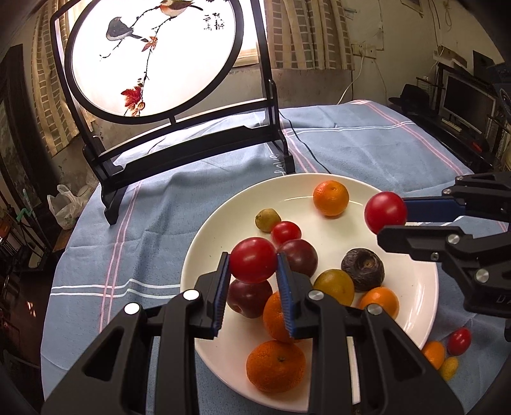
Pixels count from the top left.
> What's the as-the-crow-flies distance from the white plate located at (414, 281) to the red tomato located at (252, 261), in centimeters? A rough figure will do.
17 cm
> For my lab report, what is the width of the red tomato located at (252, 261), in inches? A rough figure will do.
1 in
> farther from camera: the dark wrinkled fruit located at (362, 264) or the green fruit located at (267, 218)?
The green fruit
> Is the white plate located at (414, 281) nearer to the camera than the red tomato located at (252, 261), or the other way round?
The red tomato
